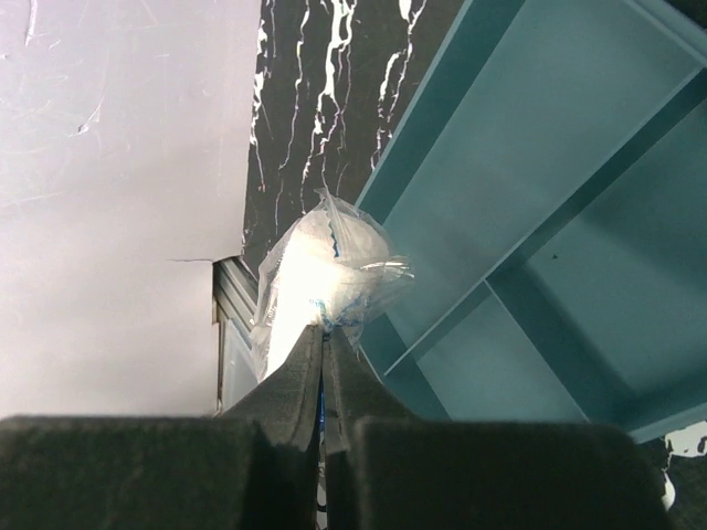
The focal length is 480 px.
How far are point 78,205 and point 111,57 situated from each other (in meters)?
0.126

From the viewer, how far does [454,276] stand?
251mm

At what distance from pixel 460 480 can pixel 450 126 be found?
21.9 centimetres

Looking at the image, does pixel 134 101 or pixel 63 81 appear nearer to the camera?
pixel 63 81

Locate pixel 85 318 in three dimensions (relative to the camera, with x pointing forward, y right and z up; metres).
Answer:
(0.464, -0.268, -0.054)

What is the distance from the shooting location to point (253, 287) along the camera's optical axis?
1.683 feet

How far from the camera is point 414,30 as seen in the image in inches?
9.31

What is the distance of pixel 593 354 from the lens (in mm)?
198

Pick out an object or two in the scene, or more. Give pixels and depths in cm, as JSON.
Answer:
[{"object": "inner tray", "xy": [567, 221], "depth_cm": 19.3}, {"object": "bagged gauze roll", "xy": [318, 265], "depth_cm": 13.6}]

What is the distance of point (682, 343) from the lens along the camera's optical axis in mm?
171

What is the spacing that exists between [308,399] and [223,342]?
54.7 cm

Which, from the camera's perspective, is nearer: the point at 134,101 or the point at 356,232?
the point at 356,232

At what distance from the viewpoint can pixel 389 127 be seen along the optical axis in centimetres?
26.8

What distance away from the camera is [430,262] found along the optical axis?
0.264m

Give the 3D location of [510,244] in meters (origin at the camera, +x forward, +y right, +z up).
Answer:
(0.219, 0.070, 0.009)

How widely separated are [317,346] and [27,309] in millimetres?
417

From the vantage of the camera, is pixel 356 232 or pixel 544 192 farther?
pixel 544 192

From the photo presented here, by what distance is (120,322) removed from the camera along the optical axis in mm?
495
